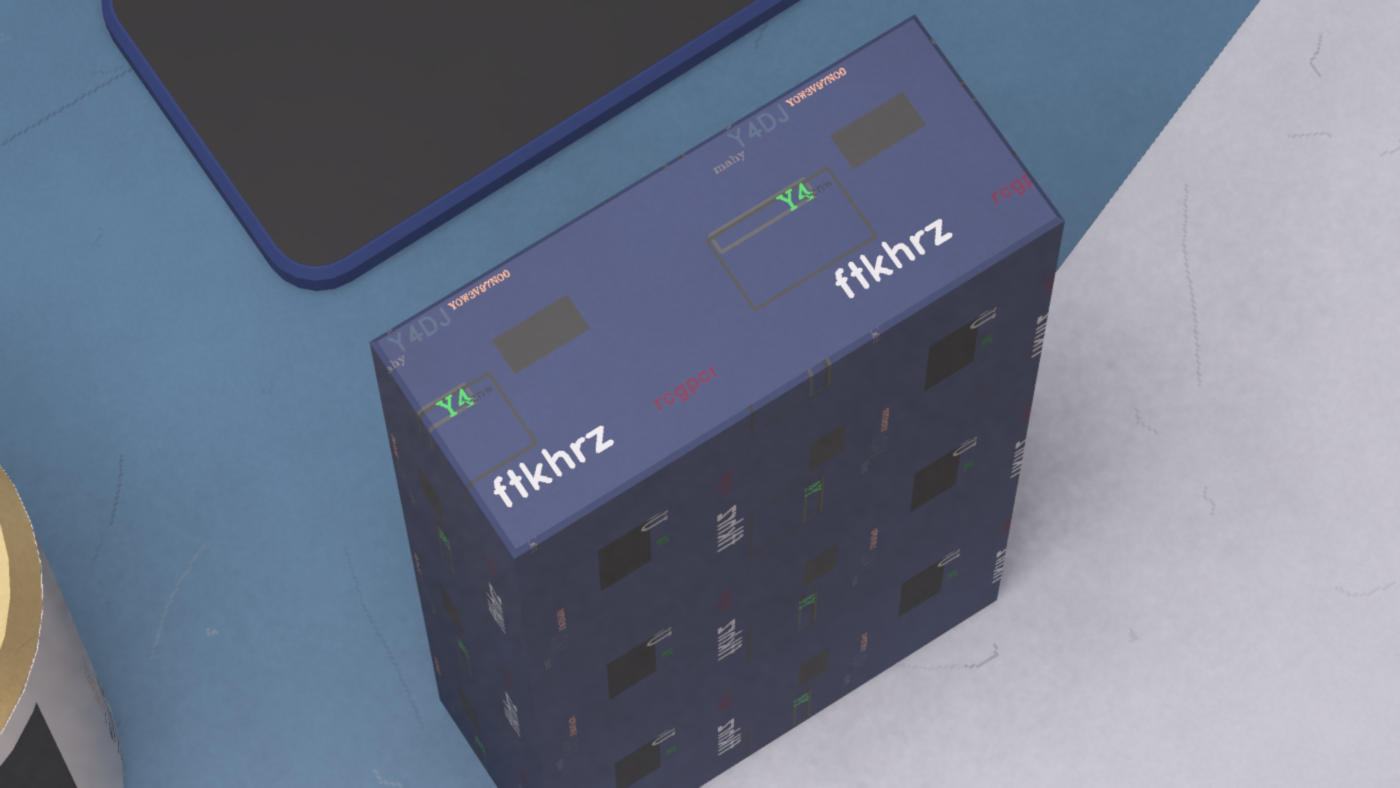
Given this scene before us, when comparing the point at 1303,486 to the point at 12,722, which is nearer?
the point at 12,722

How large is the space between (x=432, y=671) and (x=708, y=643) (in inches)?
3.69

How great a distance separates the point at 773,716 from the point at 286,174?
129 mm

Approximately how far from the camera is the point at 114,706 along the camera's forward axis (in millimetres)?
807

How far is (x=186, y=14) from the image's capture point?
840 millimetres

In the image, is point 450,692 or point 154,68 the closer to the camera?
point 450,692

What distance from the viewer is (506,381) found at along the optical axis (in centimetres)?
64.2

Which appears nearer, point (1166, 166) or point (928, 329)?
point (928, 329)

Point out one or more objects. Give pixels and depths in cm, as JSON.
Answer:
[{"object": "box", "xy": [727, 430], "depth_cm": 64.2}]

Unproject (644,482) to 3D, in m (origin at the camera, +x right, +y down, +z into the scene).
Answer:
(-0.007, 0.012, 0.640)

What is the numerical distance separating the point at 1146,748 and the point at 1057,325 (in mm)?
76

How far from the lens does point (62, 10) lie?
850mm

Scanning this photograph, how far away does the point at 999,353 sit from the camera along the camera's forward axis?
68.7cm

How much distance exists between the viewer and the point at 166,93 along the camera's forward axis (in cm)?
83.5

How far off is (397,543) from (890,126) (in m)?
0.189

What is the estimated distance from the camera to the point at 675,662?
725mm

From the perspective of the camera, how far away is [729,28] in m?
0.840

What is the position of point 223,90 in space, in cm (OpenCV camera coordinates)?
(-8.2, -5.2, 83.5)
